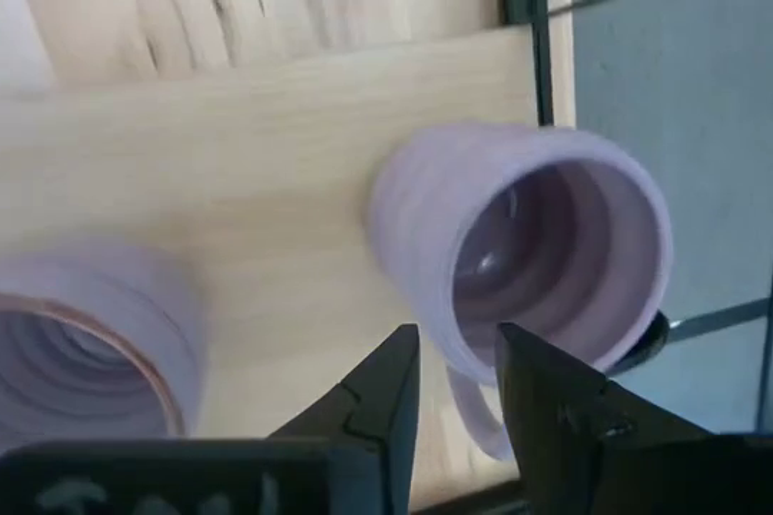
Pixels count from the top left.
Do you need to move left to be aligned with the ribbed lavender mug near (78, 321)? True or false?

True.

